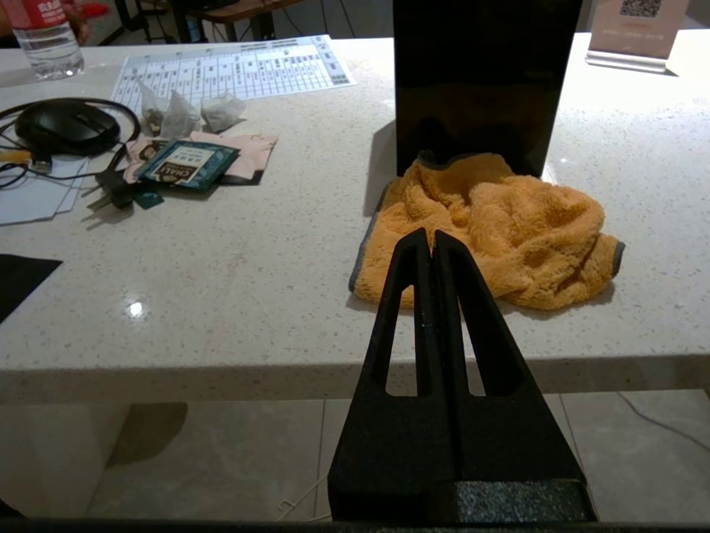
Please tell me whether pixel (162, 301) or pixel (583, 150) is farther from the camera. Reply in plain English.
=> My answer is pixel (583, 150).
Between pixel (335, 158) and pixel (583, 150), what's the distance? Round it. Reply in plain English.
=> Roughly 25cm.
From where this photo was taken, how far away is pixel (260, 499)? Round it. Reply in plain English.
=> About 104cm from the camera.
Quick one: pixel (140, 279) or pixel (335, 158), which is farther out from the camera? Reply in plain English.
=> Pixel (335, 158), I'd say.
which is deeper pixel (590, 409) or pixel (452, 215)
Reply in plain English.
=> Pixel (590, 409) is deeper.
